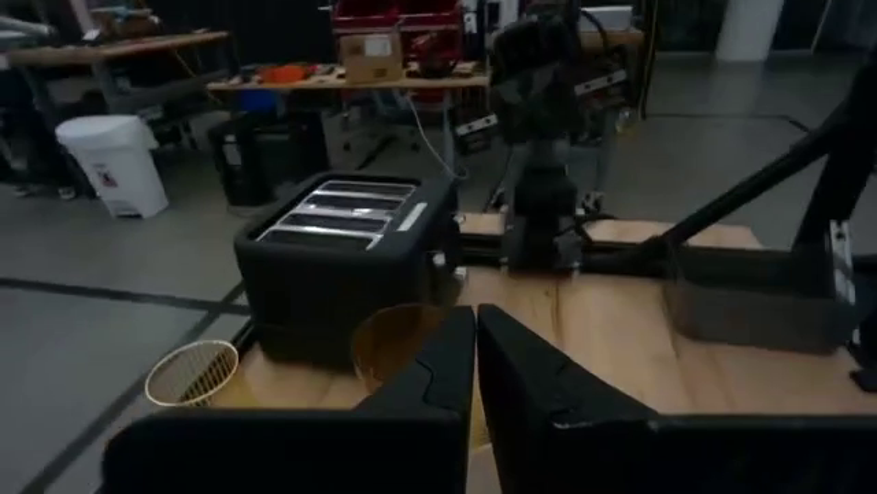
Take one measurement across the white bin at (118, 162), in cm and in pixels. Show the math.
Actual size ≈ 44.0 cm
Edge pixels: (90, 182), (152, 138)
Size in the image = sqrt((152 - 90)^2 + (182 - 138)^2) = 76 px
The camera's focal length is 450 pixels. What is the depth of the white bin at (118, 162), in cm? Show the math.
Distance from the camera = focal length * actual size / size in the image = 450 * 44.0 / 76 = 260.5 cm
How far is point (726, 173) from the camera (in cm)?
303.4
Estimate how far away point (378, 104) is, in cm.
355.4
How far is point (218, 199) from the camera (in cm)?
299.5
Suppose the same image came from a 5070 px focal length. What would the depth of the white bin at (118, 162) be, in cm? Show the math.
Distance from the camera = focal length * actual size / size in the image = 5070 * 44.0 / 76 = 2935.3 cm
